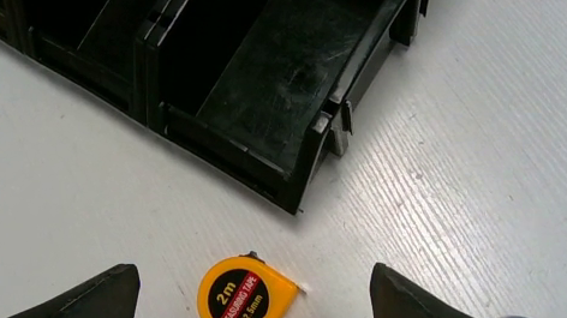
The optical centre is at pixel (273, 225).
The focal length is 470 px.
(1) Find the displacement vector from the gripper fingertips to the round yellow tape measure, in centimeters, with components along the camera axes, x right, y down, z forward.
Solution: (-1.2, 2.8, 14.7)
